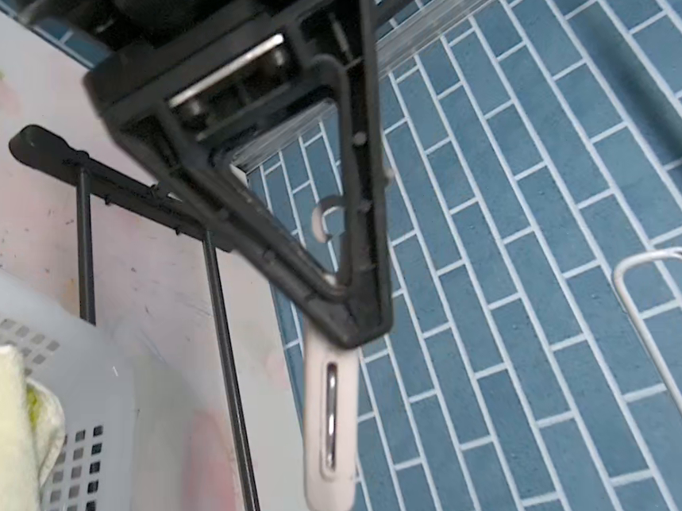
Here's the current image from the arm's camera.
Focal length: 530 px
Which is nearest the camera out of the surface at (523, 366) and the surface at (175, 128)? surface at (175, 128)
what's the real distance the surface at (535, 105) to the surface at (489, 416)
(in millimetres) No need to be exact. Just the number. 341
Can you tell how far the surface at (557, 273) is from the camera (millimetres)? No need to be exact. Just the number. 627
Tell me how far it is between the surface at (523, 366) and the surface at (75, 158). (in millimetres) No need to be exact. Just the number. 506
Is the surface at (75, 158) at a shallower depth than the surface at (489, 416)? yes
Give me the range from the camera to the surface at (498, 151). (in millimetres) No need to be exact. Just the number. 691
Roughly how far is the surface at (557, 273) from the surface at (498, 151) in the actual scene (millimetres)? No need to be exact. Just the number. 154
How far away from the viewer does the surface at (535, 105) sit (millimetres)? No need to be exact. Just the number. 686
